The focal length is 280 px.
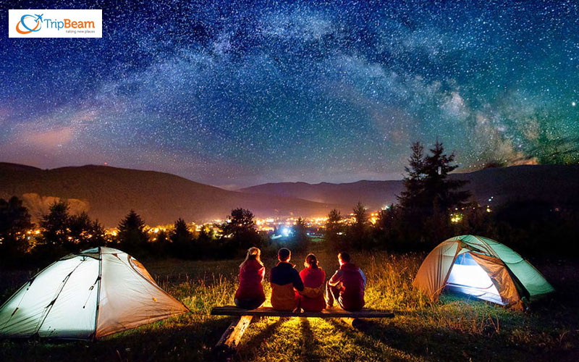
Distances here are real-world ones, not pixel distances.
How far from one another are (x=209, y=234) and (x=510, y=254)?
20.5 meters

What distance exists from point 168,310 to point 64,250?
1842 centimetres

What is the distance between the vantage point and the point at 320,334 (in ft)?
19.8

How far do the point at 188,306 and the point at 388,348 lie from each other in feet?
16.9

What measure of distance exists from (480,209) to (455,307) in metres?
13.9

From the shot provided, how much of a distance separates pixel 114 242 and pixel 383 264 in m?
20.8

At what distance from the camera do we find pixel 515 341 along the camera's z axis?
225 inches

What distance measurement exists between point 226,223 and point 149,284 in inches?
739

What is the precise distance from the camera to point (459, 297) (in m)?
9.10

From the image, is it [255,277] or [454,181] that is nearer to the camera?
[255,277]

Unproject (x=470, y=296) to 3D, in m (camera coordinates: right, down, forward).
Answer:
(5.81, 3.71, 9.14)

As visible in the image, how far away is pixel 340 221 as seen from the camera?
75.0 feet

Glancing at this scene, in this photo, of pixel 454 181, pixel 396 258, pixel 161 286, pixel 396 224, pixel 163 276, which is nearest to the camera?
pixel 161 286

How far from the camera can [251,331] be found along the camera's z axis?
611cm

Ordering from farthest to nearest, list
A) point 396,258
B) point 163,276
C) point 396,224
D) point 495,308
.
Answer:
1. point 396,224
2. point 396,258
3. point 163,276
4. point 495,308

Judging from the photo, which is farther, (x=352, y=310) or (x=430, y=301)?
(x=430, y=301)

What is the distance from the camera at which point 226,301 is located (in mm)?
8070

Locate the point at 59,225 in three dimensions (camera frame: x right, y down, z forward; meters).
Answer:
(-19.89, 3.85, 24.61)

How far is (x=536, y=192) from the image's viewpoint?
2056 inches

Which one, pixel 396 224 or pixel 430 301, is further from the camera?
pixel 396 224

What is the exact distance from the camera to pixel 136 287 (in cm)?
677

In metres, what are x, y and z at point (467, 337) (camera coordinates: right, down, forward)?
(3.68, 3.23, 5.89)

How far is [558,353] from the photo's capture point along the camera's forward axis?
17.2 ft
